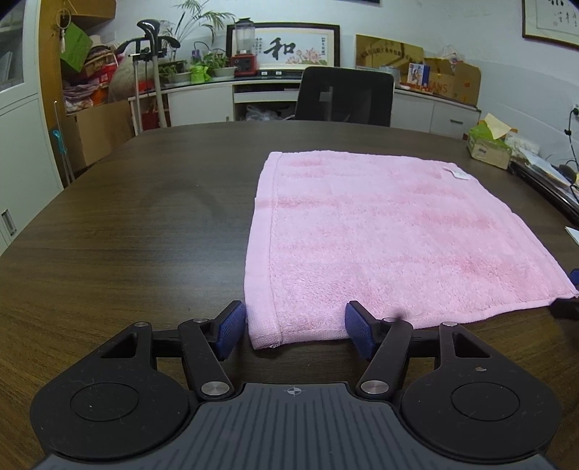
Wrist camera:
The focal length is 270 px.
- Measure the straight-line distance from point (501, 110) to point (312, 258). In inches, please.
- about 72.2 in
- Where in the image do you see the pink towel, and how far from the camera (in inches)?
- (391, 239), 8.9 in
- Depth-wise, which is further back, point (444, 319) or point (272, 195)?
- point (272, 195)
